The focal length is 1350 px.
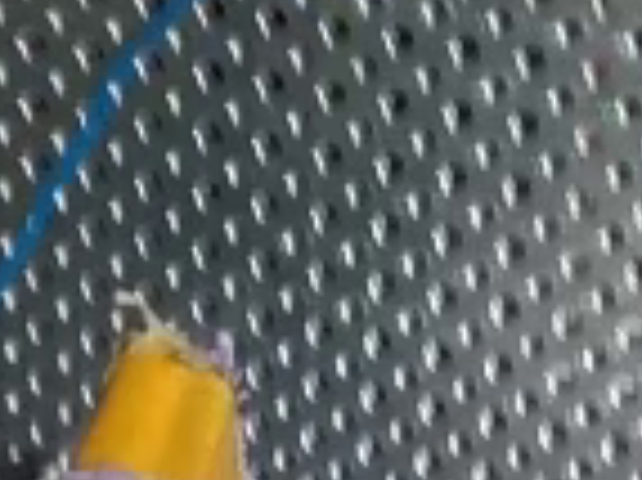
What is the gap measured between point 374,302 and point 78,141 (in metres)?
0.109

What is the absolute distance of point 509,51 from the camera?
0.388 meters

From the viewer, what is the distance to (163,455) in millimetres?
118

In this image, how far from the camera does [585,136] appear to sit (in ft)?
1.281

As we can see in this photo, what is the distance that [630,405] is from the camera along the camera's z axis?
419mm

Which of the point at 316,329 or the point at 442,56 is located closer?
the point at 442,56

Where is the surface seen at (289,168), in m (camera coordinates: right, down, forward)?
(-0.010, -0.023, 0.425)

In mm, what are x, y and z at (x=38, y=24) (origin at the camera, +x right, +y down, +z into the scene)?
(-89, -68, 435)

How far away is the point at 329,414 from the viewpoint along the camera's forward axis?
0.455m

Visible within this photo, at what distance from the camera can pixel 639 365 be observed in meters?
0.412

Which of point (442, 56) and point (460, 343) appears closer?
point (442, 56)

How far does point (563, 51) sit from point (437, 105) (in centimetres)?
4.2

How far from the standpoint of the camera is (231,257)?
44.4 centimetres

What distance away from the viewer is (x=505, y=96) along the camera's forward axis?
1.293 ft

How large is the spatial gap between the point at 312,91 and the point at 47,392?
15.5cm

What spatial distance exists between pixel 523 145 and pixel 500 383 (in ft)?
0.265

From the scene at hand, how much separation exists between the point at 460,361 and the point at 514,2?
0.389 feet

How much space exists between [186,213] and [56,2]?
7.8 centimetres

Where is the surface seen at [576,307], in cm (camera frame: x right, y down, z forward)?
(7.9, 2.1, 41.2)

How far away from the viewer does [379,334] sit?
44.0 centimetres
